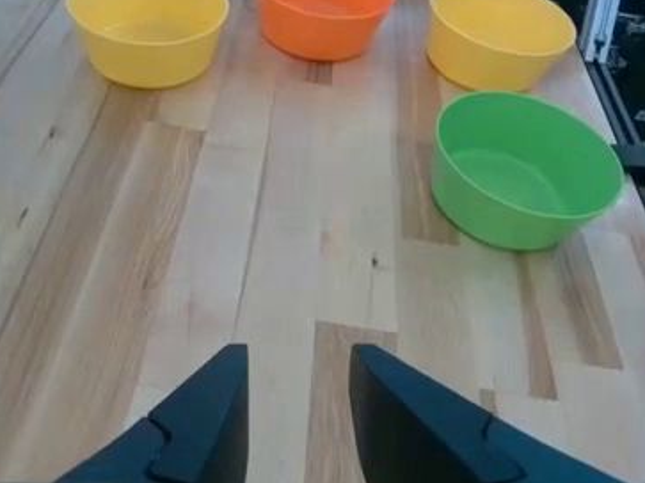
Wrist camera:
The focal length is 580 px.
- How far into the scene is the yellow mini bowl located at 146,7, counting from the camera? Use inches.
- 18.5 in
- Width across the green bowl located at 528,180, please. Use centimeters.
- 11.6 cm
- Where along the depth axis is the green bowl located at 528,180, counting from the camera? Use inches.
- 16.0 in
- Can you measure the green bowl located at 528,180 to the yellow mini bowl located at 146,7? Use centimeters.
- 32.6 cm
